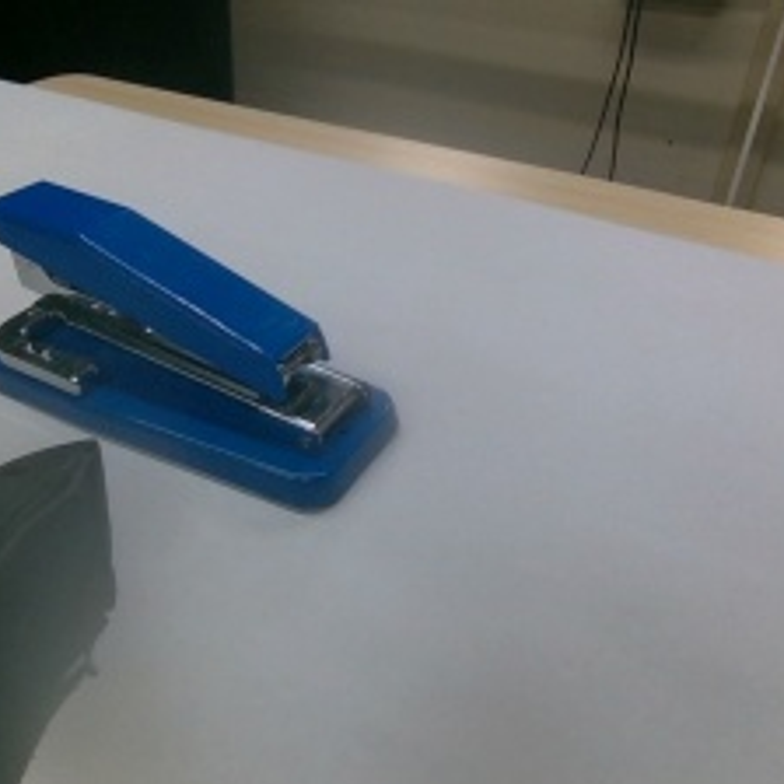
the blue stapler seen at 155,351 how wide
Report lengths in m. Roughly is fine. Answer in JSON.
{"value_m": 0.06}
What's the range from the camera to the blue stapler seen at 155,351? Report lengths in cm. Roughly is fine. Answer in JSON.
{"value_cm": 23}
